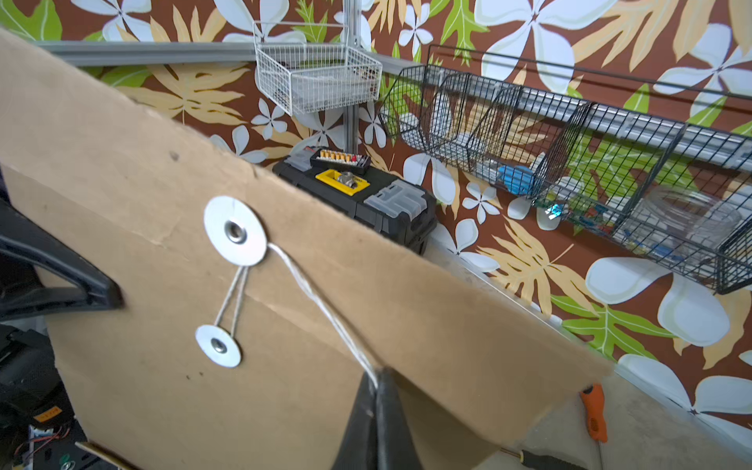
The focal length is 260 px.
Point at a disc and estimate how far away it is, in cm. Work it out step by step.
Pixel: (217, 345)
Opposite edges: (201, 325), (236, 366)
Span in pixels = √((236 - 201)² + (366 - 325)²) = 54 px
True span ≈ 2.3 cm
Distance = focal length · true span / span in pixels = 260 · 2.3 / 54 = 11.1 cm
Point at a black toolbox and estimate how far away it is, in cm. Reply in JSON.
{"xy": [393, 206], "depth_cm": 55.1}
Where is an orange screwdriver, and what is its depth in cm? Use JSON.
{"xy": [593, 398], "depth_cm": 44.2}
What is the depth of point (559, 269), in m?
0.566
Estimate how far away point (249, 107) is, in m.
0.657
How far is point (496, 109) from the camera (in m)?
0.536
